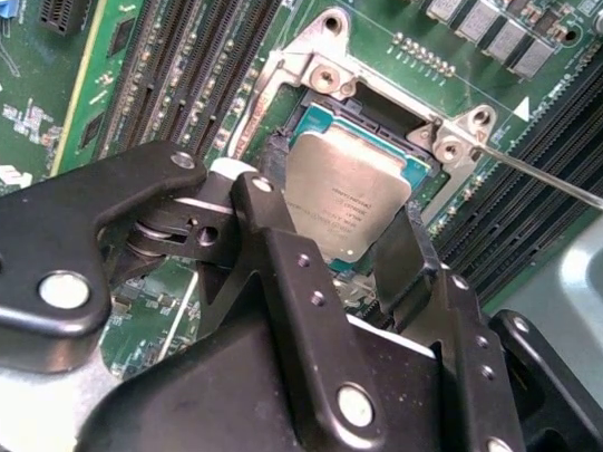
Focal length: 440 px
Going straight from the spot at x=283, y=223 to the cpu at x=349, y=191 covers 5 centimeters.
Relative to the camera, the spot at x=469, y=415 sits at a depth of 7 centimeters.
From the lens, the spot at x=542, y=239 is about 16 centimeters away.
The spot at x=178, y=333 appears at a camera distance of 20 centimeters.
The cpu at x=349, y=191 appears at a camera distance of 15 centimeters.
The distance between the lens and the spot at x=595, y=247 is 16 centimeters.
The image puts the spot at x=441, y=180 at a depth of 15 centimeters.
